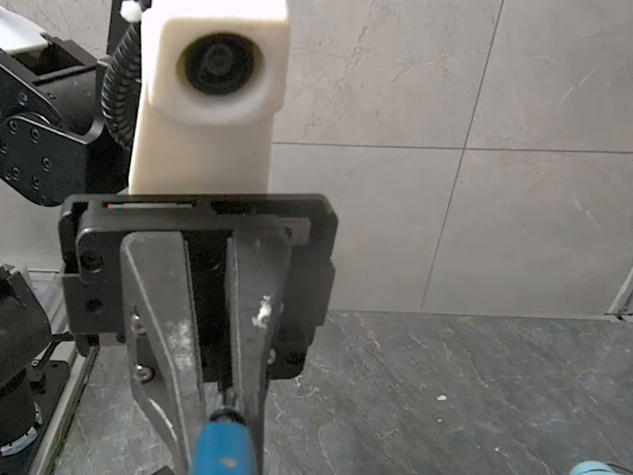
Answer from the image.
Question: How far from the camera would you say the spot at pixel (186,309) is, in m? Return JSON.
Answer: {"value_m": 0.15}

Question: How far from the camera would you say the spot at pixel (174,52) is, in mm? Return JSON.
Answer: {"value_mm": 123}

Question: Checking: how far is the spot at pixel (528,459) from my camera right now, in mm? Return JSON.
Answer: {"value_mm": 500}

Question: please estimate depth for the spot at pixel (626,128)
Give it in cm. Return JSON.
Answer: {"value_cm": 72}

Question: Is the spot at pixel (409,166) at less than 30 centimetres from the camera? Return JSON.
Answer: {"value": false}

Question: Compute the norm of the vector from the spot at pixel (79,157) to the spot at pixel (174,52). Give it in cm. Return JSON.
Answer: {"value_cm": 14}

